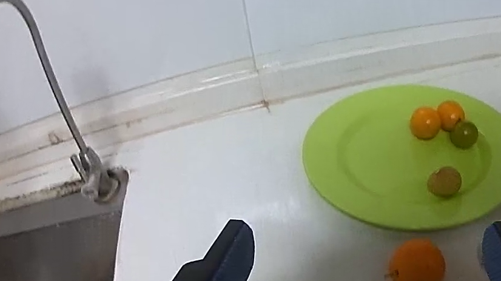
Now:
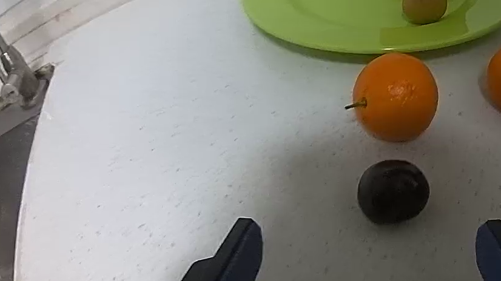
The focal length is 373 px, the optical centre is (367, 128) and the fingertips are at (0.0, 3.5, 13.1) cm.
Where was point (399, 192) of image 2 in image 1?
out of view
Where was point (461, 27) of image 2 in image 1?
[472, 204]
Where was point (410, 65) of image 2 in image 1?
[429, 250]
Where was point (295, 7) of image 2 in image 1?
[344, 173]
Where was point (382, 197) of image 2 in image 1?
out of view
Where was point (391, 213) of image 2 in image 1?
out of view
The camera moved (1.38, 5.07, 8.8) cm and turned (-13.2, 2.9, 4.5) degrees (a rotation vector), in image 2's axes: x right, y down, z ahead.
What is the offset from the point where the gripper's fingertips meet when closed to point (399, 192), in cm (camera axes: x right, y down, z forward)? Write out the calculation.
Match in image 1: out of view, so can't triangulate
Estimated depth: about 13.8 cm
Right of the camera = (x - centre x) * depth / focal length = (399 - 367) * 13.8 / 373 = 1.2 cm
Down from the camera = (y - centre y) * depth / focal length = (192 - 128) * 13.8 / 373 = 2.4 cm
Offset = (right, down, depth) - fingertips = (1.2, 2.4, 13.8) - (0.0, 3.5, 13.1) = (1.2, -1.1, 0.7) cm
If I closed now, would that point be between the fingertips? maybe
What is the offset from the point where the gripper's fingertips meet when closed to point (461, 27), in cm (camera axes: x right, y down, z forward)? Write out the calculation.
Match in image 1: (472, 204)
Lens distortion: too large to triangulate
Estimated depth: about 21.5 cm
Right of the camera: about 5.7 cm
Down from the camera: about -6.1 cm
Offset = (right, down, depth) - fingertips = (5.7, -6.1, 21.5) - (0.0, 3.5, 13.1) = (5.7, -9.6, 8.4) cm
If I closed now, would that point be between the fingertips? no
